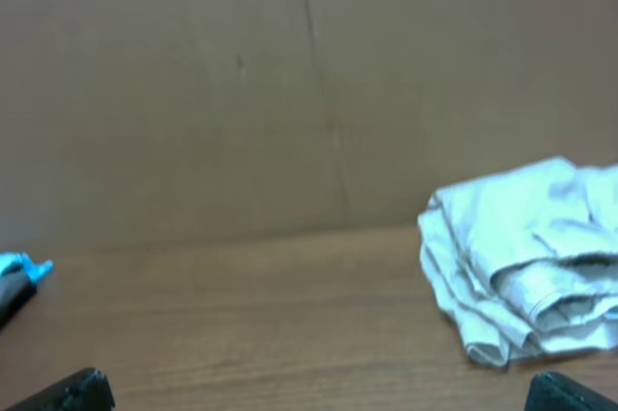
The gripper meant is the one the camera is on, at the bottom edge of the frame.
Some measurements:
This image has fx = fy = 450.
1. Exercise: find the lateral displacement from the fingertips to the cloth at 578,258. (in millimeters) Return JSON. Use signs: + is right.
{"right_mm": 245}
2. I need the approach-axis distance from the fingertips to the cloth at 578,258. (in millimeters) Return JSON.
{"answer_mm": 301}
